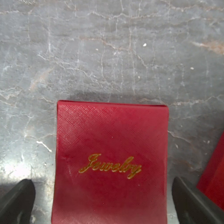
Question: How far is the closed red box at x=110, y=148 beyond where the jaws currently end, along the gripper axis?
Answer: 1.8cm

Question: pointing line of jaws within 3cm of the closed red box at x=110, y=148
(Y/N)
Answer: Y

